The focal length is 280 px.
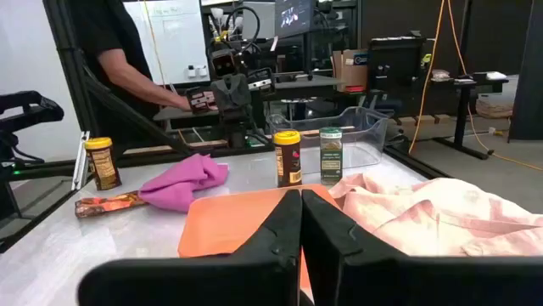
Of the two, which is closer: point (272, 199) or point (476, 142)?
point (272, 199)

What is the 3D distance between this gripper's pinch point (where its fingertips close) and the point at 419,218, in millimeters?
323

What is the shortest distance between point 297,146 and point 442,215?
252mm

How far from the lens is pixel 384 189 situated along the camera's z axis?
44.0 centimetres

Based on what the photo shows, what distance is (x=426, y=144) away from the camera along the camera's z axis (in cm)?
318.2

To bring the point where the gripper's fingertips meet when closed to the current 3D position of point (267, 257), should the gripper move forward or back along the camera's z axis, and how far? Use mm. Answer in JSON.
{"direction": "back", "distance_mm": 52}

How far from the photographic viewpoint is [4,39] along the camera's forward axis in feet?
7.075

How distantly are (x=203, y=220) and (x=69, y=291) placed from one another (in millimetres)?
172

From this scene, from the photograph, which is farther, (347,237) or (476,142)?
(476,142)

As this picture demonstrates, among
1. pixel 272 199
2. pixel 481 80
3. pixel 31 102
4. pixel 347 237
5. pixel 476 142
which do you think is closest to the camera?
pixel 347 237

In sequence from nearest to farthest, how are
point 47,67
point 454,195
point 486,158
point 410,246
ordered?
point 410,246
point 454,195
point 47,67
point 486,158

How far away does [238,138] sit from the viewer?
0.762m

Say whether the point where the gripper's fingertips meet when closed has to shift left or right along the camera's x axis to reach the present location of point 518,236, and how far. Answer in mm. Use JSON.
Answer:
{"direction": "right", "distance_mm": 254}

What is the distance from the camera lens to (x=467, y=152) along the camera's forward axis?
282.8 cm

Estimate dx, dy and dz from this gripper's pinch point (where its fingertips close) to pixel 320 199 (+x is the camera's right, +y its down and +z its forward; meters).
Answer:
(0.005, -0.003, -0.015)

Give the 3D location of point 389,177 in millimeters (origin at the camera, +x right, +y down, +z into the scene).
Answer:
(231, 46, 563)

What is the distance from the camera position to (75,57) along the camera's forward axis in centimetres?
63.2

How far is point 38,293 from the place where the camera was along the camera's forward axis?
32.5 cm

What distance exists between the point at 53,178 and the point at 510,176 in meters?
3.009

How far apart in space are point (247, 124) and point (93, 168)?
38.2 centimetres

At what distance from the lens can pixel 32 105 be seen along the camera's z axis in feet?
2.176

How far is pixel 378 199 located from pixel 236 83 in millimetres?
352

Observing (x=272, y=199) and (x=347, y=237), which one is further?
(x=272, y=199)

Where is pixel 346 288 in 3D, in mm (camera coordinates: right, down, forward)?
(15, 28, 57)

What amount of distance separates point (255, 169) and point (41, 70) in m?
2.643

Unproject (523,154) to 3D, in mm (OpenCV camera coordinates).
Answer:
(2447, -7, 2705)

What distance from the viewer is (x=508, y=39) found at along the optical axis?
211.2cm
